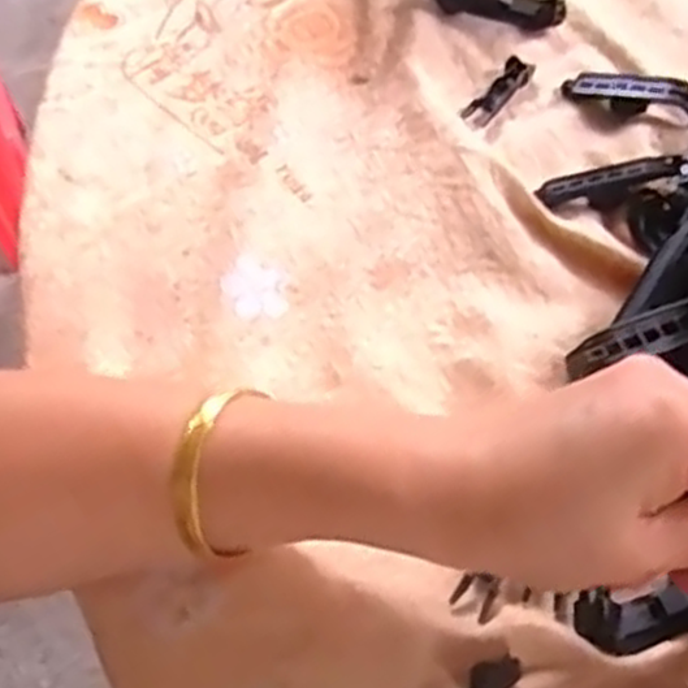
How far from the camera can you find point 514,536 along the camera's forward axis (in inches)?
10.16

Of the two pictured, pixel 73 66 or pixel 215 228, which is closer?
pixel 215 228

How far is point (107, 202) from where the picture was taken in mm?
445

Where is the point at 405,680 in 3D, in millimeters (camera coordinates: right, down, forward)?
(21, 113, 310)

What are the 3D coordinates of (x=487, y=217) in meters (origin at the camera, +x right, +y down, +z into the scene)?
(0.066, -0.058, 0.428)

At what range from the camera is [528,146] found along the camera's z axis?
0.469m

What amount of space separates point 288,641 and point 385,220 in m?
0.197

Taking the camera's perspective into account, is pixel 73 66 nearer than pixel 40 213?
No

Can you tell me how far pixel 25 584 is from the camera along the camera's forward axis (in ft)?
1.054

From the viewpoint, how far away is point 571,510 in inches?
9.95

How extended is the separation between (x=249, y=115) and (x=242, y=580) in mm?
243

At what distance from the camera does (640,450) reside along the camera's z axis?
247 millimetres

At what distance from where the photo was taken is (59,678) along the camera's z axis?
1.075 m

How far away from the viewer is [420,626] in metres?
0.319

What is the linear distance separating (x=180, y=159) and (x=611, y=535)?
0.292 metres

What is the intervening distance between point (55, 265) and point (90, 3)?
0.184m

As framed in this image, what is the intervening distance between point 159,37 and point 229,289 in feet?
0.583

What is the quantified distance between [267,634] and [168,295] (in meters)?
0.156

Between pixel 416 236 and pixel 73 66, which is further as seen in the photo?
pixel 73 66

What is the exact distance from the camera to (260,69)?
1.629 ft

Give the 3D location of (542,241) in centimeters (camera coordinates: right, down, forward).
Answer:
(9.2, -4.7, 42.6)
